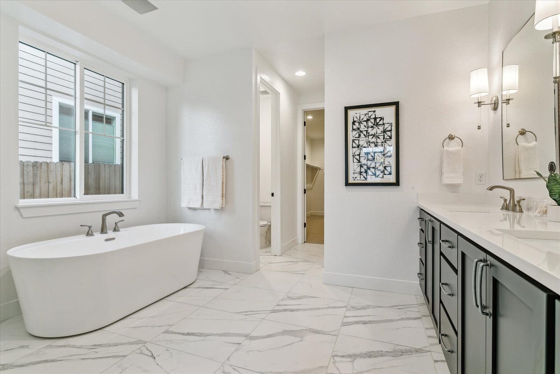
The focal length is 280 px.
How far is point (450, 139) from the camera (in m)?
2.531
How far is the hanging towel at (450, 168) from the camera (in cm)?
248.0
